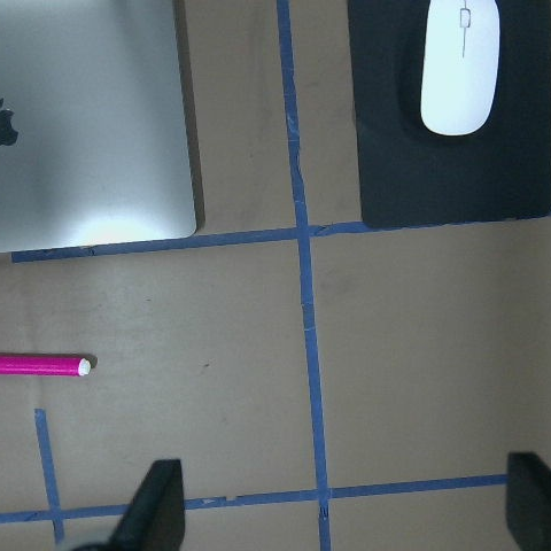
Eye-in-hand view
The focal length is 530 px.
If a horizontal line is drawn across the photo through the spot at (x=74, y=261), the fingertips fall below it.
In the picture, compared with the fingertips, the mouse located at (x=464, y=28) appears higher.
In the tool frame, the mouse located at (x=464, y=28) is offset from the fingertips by 4.5 inches right, 8.7 inches up and 11.0 inches forward.
